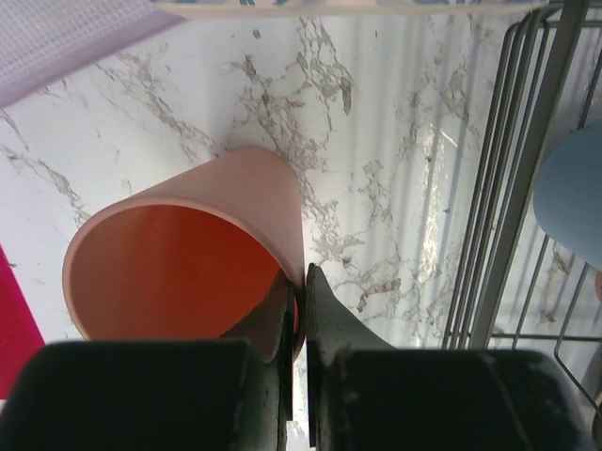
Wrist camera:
(1) quick q: the surface at <248, 52> farther from cam than the surface at <161, 425>? Answer yes or no.
Solution: yes
(2) Tell me the distance from the viewpoint to the surface at <315, 162>. Measure in cm.
Solution: Maybe 23.3 cm.
(3) How far is the surface at <457, 113> located from the surface at <278, 305> in cm?
Solution: approx 17.4 cm
(4) Determine the distance from the surface at <248, 52> to the surface at <400, 72>. Measure in cm.
Solution: 8.7 cm
(5) How far back from the lens is the surface at <278, 305> in cm?
Solution: Looks like 9.9 cm.
